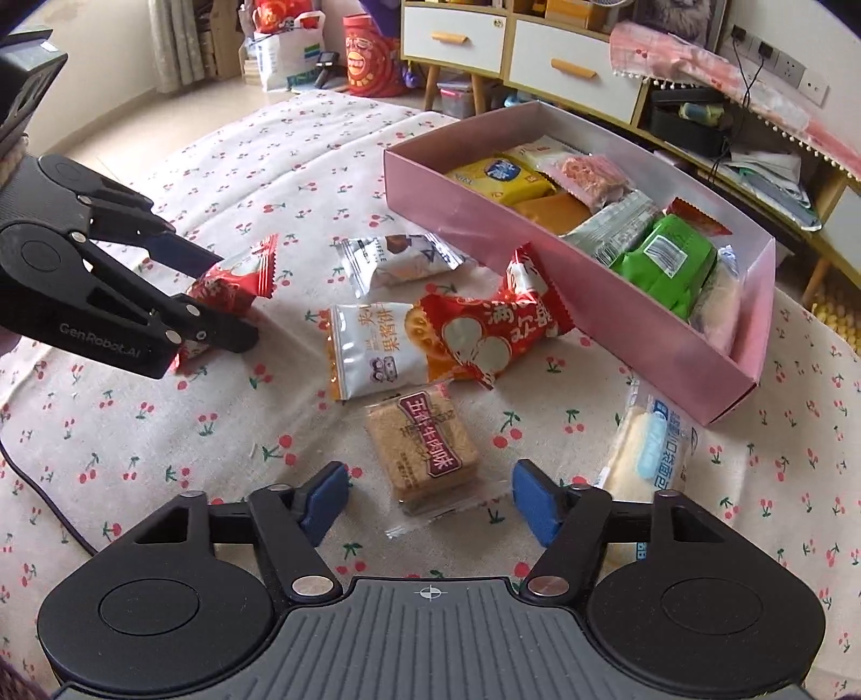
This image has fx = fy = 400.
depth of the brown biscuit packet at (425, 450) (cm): 15
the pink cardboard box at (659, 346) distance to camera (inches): 7
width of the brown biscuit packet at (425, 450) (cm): 4
